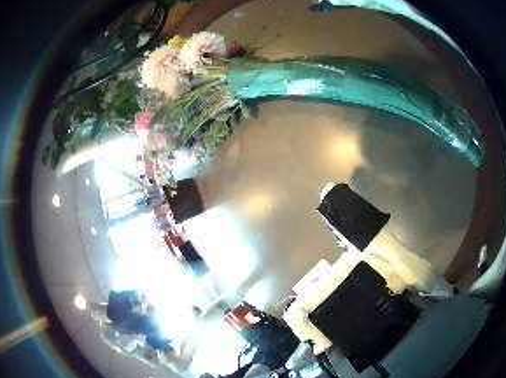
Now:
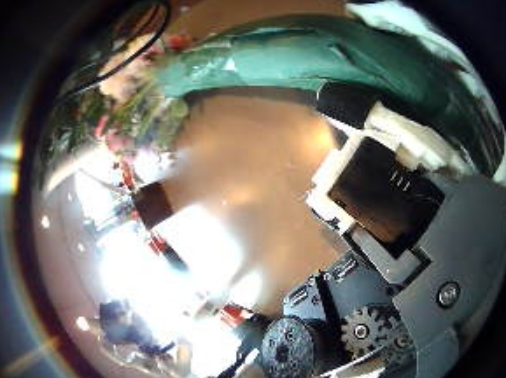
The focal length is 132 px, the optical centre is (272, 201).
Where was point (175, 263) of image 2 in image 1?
[192, 259]
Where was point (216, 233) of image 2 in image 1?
[251, 233]
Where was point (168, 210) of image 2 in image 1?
[199, 207]
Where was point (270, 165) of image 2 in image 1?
[322, 175]
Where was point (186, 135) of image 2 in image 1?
[232, 138]
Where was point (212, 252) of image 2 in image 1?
[241, 252]
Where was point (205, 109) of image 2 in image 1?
[260, 114]
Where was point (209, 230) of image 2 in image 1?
[243, 229]
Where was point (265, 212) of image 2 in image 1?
[310, 216]
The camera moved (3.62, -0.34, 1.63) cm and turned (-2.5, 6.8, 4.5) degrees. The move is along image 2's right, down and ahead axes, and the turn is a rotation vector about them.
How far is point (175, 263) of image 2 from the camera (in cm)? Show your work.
Match in image 1: (192, 259)
Lens distortion: too large to triangulate
Estimated depth: about 97.5 cm
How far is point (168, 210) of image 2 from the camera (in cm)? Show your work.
Match in image 1: (199, 207)
Lens distortion: too large to triangulate
Estimated depth: about 30.0 cm
